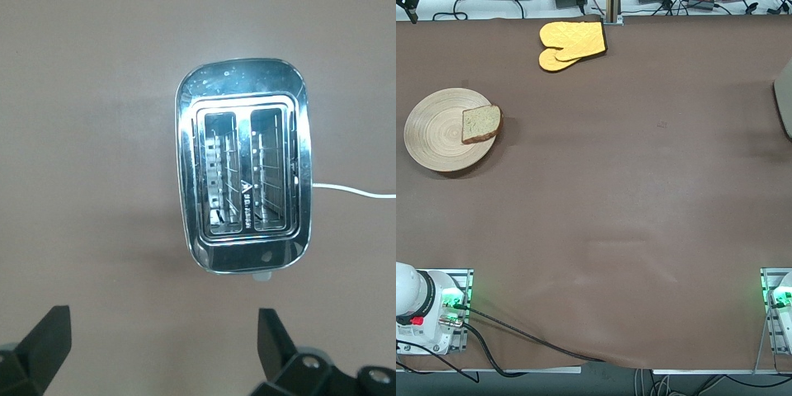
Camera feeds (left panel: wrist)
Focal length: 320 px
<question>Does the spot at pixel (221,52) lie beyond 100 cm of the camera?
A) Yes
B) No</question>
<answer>B</answer>
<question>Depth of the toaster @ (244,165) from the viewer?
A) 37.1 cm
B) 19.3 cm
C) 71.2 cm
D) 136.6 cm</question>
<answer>A</answer>
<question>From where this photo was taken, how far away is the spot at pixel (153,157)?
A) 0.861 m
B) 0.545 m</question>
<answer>B</answer>
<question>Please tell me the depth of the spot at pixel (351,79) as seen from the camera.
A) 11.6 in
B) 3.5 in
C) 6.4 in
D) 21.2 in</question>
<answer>D</answer>
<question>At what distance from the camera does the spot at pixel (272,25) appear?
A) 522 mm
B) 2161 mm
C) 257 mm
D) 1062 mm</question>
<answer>A</answer>
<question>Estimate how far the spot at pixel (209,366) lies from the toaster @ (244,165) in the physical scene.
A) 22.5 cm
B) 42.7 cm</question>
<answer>B</answer>
